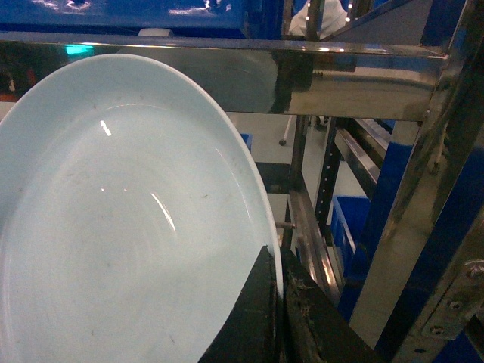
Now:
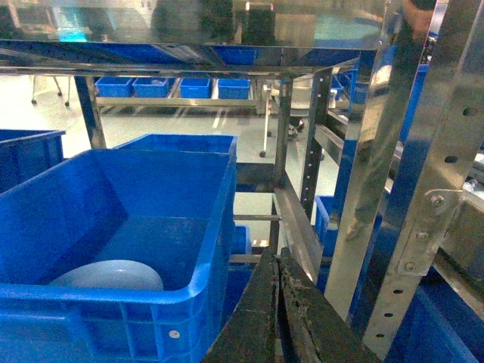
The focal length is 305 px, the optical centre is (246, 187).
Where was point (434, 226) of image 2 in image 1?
[470, 296]
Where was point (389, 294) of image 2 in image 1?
[409, 352]
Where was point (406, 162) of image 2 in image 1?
[443, 225]
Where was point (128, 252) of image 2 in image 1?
hidden
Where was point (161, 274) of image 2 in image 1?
hidden
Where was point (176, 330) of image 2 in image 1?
out of view
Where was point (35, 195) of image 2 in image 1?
hidden
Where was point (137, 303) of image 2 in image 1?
out of view
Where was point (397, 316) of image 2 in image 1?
out of view
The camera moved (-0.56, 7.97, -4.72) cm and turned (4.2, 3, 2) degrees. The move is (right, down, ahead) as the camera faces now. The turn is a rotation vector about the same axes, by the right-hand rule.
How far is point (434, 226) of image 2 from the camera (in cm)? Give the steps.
Same point in image 1: (470, 296)
Lens distortion: small
Without the rotation = (470, 296) rotated by (-4.2, -3, -2) degrees = (456, 310)
Parallax in y = 310 − 226 = 84 px
Pixels from centre = 310 − 187 = 123 px
Depth = (focal length × move down − pixels from centre × move ahead) / parallax = (305 × 7.97 − 123 × (-4.72)) / 84 = (2430.85 − (-580.56)) / 84 = 3011.41 / 84 = 35.9 cm
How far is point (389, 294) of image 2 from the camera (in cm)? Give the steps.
Same point in image 1: (409, 352)
Lens distortion: small
Without the rotation = (409, 352) rotated by (-4.2, -3, -2) degrees = (401, 371)
Parallax in y = 371 − 294 = 77 px
Pixels from centre = 371 − 187 = 184 px
Depth = (focal length × move down − pixels from centre × move ahead) / parallax = (305 × 7.97 − 184 × (-4.72)) / 77 = (2430.85 − (-868.48)) / 77 = 3299.33 / 77 = 42.8 cm
